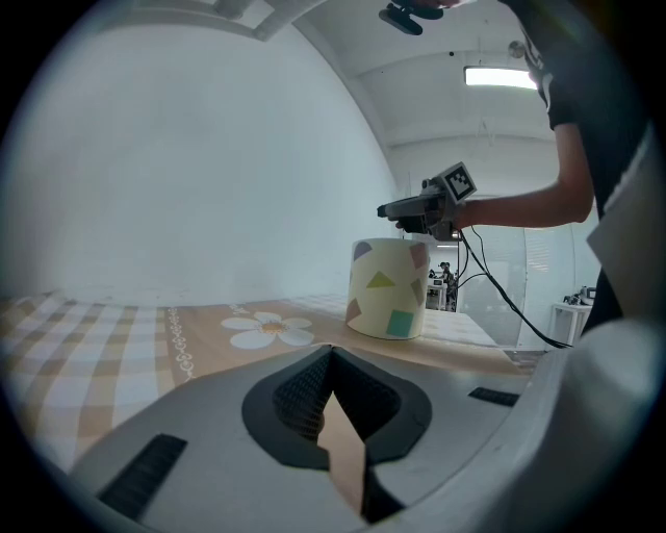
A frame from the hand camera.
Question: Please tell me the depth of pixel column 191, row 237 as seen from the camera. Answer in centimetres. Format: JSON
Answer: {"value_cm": 30.2}

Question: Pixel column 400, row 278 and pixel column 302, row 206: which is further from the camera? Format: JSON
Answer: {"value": "pixel column 302, row 206"}

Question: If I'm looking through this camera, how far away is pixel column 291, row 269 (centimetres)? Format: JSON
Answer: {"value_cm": 58.7}

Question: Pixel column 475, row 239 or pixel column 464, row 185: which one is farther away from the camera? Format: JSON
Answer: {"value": "pixel column 475, row 239"}

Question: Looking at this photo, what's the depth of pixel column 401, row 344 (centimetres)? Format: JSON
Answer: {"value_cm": 24.7}

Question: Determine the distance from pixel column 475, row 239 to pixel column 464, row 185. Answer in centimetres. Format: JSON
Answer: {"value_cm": 299.1}

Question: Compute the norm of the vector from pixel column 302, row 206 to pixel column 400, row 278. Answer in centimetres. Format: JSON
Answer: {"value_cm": 50.6}

